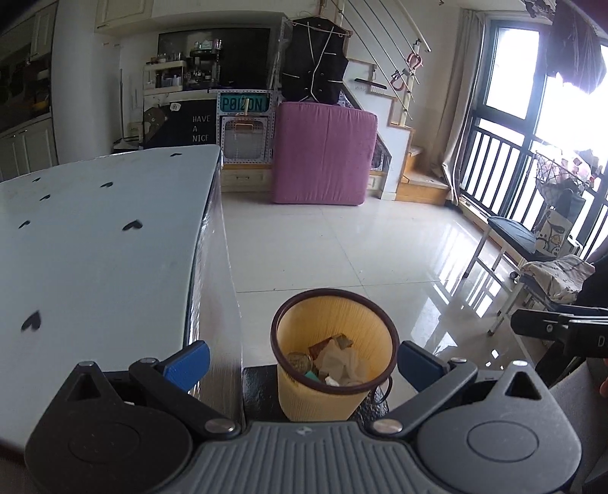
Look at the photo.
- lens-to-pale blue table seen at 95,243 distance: 0.8 feet
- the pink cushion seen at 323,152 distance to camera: 6.2 feet
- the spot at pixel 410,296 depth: 4.7 feet
